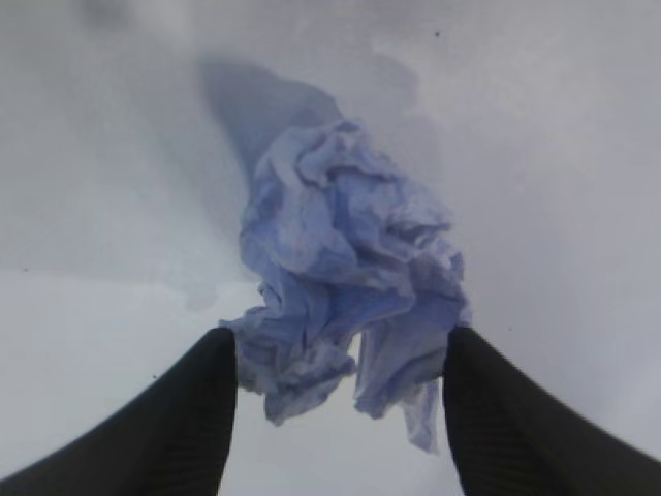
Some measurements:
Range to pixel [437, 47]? 12.6 centimetres
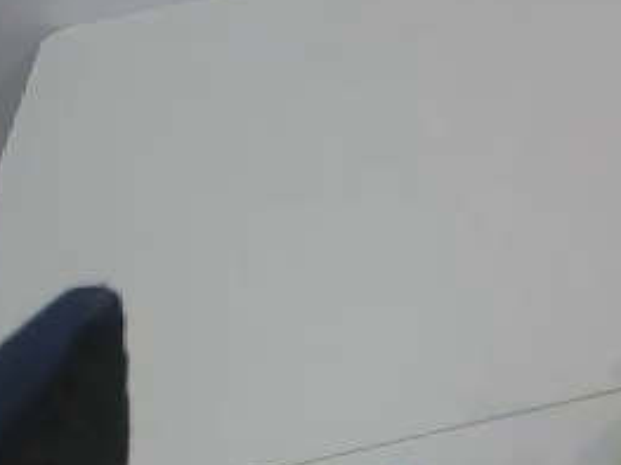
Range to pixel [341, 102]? 91.1 centimetres
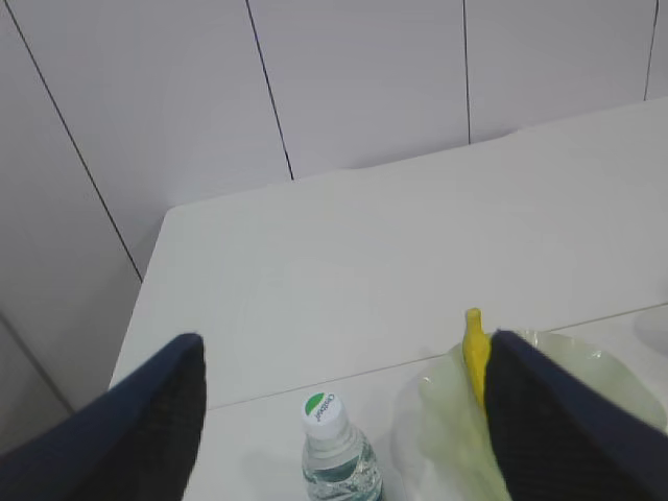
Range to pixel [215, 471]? 55.3 centimetres
